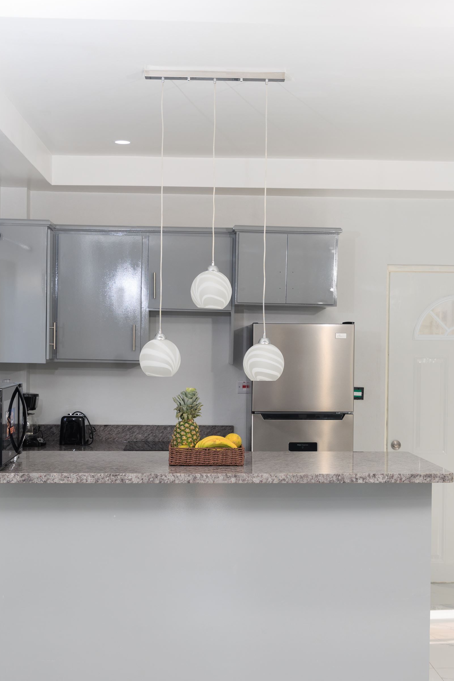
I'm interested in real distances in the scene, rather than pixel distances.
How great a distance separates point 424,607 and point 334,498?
564 millimetres

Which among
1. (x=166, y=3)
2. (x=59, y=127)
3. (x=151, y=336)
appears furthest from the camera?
(x=151, y=336)

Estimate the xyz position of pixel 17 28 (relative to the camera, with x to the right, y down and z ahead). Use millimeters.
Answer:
(-807, -1203, 2500)

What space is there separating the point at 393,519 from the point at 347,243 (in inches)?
95.2

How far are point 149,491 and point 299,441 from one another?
1.59m

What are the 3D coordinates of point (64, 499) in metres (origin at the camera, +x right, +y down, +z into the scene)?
(-0.63, 0.62, 2.47)

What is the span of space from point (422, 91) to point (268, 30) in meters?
0.95

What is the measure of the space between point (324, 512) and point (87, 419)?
2304mm

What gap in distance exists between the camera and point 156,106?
3285 mm

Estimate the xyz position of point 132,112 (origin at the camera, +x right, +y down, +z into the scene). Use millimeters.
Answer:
(-494, -1195, 3377)

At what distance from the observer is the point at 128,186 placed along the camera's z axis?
4.22m

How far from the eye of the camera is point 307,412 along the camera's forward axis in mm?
3901

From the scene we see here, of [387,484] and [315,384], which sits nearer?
[387,484]

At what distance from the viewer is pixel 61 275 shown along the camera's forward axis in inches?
160

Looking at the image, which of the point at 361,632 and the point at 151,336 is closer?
the point at 361,632

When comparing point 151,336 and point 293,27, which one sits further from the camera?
point 151,336

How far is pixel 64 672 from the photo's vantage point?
2443 mm

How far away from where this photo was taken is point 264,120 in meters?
3.46

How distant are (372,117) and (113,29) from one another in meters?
1.52

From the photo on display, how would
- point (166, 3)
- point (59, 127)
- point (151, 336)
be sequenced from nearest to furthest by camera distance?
point (166, 3) < point (59, 127) < point (151, 336)

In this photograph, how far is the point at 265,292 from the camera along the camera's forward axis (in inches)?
154

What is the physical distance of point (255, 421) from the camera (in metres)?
3.88

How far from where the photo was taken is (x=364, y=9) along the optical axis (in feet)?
7.66
